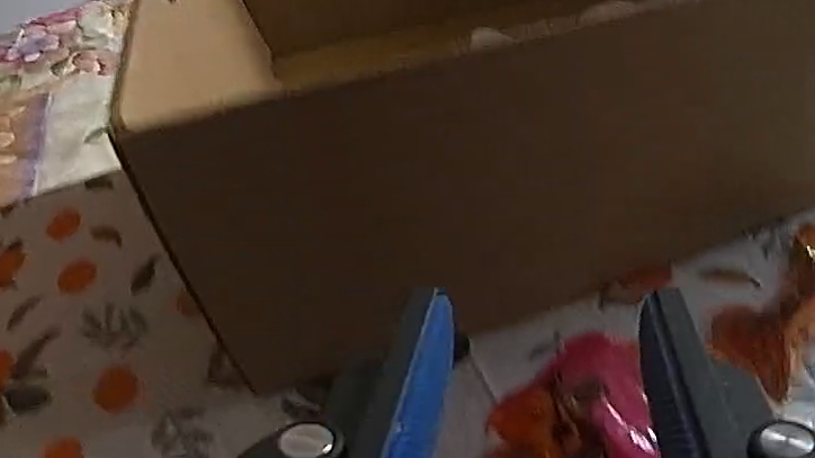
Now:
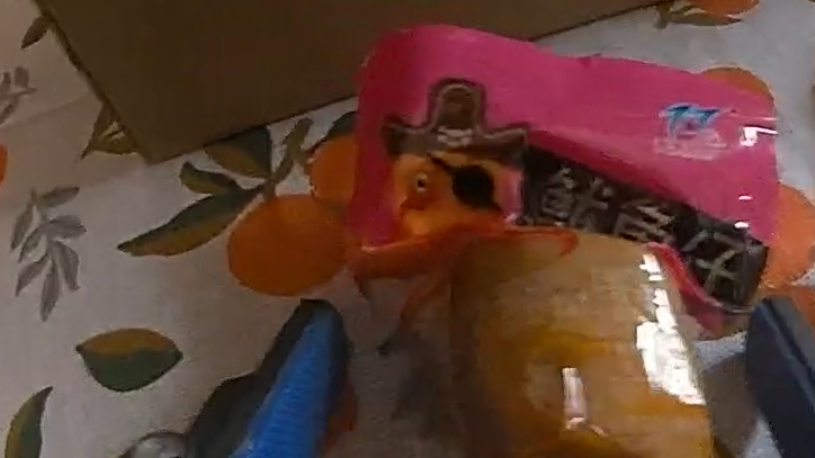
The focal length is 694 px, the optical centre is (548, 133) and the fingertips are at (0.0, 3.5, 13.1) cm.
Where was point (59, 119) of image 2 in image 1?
[178, 357]
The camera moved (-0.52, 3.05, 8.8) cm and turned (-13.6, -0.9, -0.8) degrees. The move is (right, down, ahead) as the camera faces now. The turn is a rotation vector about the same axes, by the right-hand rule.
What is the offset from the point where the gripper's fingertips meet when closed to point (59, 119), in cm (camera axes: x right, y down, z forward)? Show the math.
Match in image 1: (178, 357)
Lens distortion: too large to triangulate
Depth by eye ≈ 15.4 cm
Right of the camera ≈ -13.3 cm
Down from the camera ≈ -0.4 cm
Offset = (right, down, depth) − fingertips = (-13.3, -0.4, 15.4) − (0.0, 3.5, 13.1) = (-13.3, -3.9, 2.3) cm
Between the fingers? no
